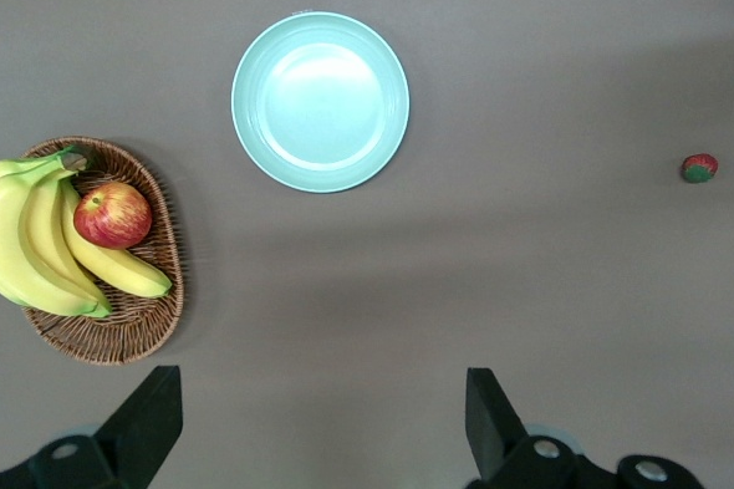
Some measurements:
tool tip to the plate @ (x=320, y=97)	16.8 inches
